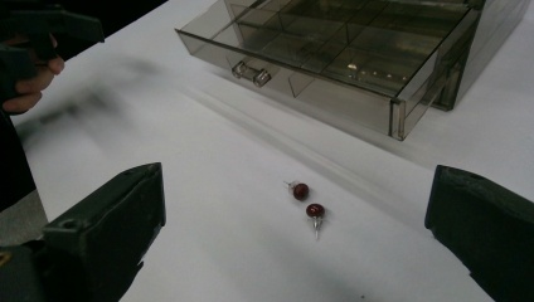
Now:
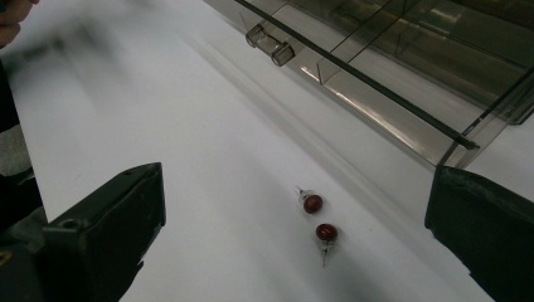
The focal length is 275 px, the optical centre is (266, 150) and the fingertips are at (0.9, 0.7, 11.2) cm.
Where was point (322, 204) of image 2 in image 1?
[308, 191]
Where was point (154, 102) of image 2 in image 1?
[156, 141]
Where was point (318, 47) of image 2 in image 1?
[289, 65]
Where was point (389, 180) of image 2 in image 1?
[363, 166]
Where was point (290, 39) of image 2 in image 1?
[266, 65]
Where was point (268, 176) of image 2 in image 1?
[260, 179]
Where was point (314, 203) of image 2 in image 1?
[301, 189]
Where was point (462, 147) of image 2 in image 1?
[396, 105]
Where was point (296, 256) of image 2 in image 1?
[291, 236]
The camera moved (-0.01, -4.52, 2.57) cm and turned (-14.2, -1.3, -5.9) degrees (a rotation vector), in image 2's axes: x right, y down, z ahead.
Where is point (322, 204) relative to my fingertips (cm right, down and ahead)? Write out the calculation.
In image 1: (308, 191)
Lens distortion: small
With the camera's turn undone = (308, 191) rotated by (14.2, 1.3, 5.9) degrees = (313, 127)
Disparity in y = 127 - 204 = -77 px
Pixels from centre = 127 - 150 = -23 px
Depth = (focal length * move down - pixels from centre * move ahead) / disparity = (275 * (-4.52) - (-23) * 2.57) / (-77) = (-1243 - (-59.11)) / (-77) = -1183.89 / (-77) = 15.4 cm
Right of the camera = (x - centre x) * depth / focal length = (322 - 266) * 15.4 / 275 = 3.1 cm
Down from the camera = (y - centre y) * depth / focal length = (204 - 150) * 15.4 / 275 = 3.0 cm
Offset = (right, down, depth) - fingertips = (3.1, 3.0, 15.4) - (0.9, 0.7, 11.2) = (2.2, 2.3, 4.2) cm
If I closed now, would that point be between the fingertips? no
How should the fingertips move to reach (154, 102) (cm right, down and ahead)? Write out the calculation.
In image 1: (156, 141)
Lens distortion: small
With the camera's turn undone = (156, 141) rotated by (14.2, 1.3, 5.9) degrees = (164, 60)
Disparity in y = 60 - 102 = -42 px
Pixels from centre = 60 - 150 = -90 px
Depth = (focal length * move down - pixels from centre * move ahead) / disparity = (275 * (-4.52) - (-90) * 2.57) / (-42) = (-1243 - (-231.3)) / (-42) = -1011.7 / (-42) = 24.1 cm
Right of the camera = (x - centre x) * depth / focal length = (154 - 266) * 24.1 / 275 = -9.8 cm
Down from the camera = (y - centre y) * depth / focal length = (102 - 150) * 24.1 / 275 = -4.2 cm
Offset = (right, down, depth) - fingertips = (-9.8, -4.2, 24.1) - (0.9, 0.7, 11.2) = (-10.7, -4.9, 12.9) cm
If I closed now, would that point be between the fingertips? no
